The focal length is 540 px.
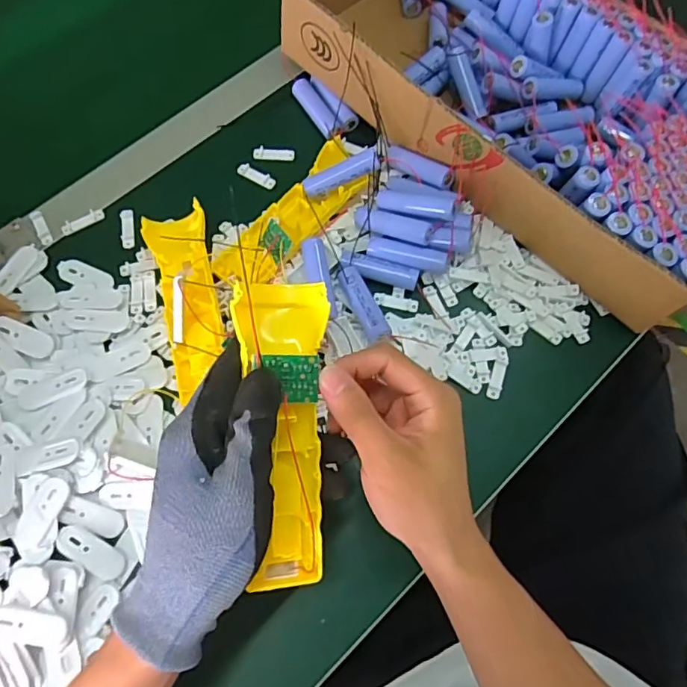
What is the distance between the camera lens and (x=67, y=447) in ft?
1.205

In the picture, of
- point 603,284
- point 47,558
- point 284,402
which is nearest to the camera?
point 284,402

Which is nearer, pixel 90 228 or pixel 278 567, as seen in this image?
pixel 278 567

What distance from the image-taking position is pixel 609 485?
535mm

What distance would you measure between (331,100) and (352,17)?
110mm

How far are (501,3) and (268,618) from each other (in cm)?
56.0

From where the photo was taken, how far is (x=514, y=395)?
0.421m

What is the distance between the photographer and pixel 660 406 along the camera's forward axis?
57.0 cm

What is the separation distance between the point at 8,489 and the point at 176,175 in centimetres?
28.6

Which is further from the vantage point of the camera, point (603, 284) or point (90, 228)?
point (90, 228)

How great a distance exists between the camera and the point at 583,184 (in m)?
0.402

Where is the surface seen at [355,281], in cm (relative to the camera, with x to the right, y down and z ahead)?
(0.9, -4.8, 42.7)

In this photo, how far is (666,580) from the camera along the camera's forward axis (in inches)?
19.94

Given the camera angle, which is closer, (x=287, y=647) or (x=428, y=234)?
(x=287, y=647)

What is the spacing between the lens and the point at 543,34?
1.534 feet

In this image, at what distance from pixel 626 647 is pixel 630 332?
283mm

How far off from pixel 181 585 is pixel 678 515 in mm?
485

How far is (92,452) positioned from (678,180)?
1.514ft

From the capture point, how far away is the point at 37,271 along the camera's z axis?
0.447m

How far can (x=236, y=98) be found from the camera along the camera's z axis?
50.6 centimetres

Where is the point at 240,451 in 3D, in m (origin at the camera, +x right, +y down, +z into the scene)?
(-0.049, 0.051, 0.255)

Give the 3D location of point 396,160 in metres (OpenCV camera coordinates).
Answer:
(0.046, -0.158, 0.471)

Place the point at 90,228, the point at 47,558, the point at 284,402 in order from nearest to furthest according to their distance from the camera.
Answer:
the point at 284,402, the point at 47,558, the point at 90,228
